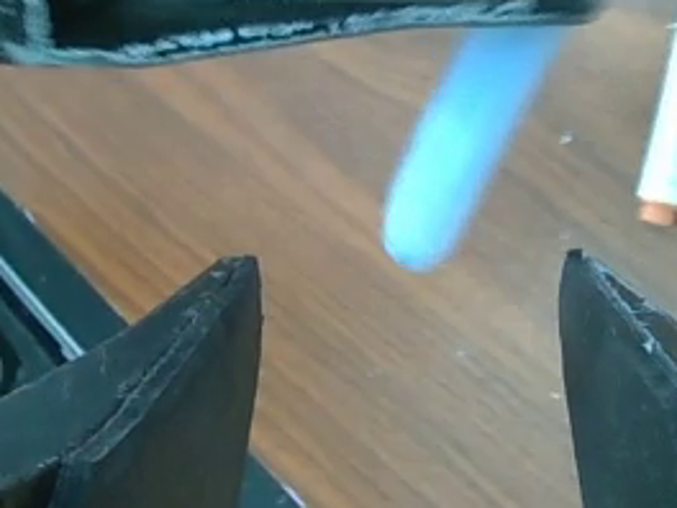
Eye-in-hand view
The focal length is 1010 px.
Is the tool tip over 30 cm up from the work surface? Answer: No
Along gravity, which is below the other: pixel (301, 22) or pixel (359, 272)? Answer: Pixel (359, 272)
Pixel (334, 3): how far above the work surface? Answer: About 18.0 cm
